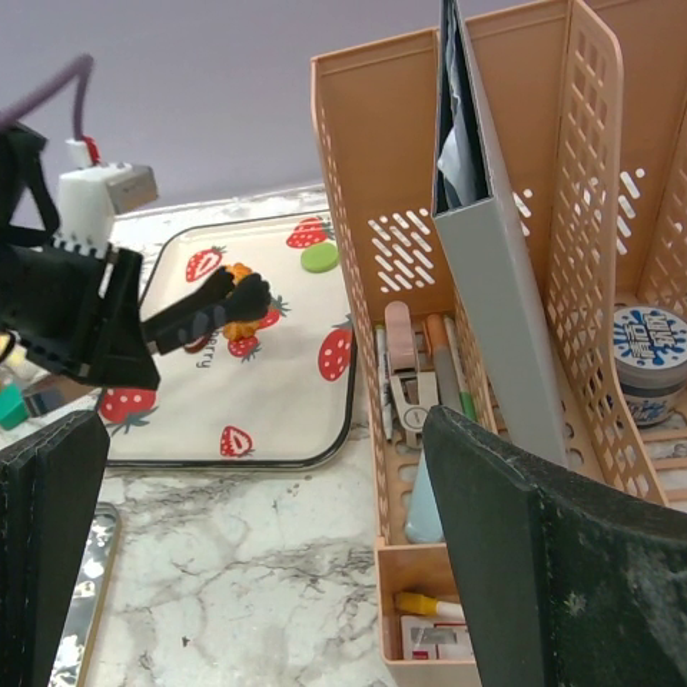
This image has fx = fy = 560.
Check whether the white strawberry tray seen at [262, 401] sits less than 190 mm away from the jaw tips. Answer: Nope
